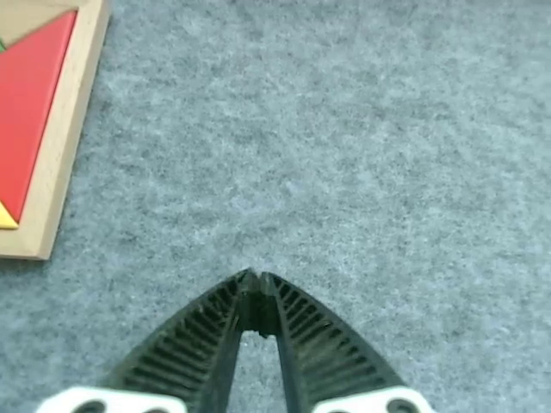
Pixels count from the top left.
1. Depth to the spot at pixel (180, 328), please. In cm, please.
approximately 9.6 cm
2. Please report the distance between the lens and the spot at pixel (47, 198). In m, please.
approximately 0.145 m
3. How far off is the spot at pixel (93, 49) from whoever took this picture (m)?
approximately 0.167 m
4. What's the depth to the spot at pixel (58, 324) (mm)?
approximately 140 mm
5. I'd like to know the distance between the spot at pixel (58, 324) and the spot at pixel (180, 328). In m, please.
approximately 0.072 m
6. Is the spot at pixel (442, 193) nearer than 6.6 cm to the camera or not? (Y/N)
N
